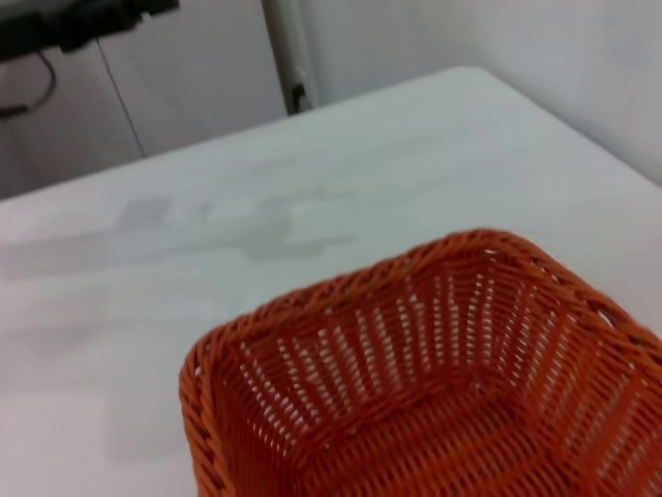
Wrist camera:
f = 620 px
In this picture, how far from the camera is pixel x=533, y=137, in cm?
Maybe 58.3 centimetres.
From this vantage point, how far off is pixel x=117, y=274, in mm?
533 millimetres from the camera.
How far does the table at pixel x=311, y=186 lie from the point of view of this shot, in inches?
The depth is 23.0 inches.
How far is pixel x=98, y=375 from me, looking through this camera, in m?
About 0.440 metres.
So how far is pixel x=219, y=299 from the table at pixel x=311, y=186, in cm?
It's about 15.5 centimetres.
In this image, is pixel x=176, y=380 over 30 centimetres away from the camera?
yes
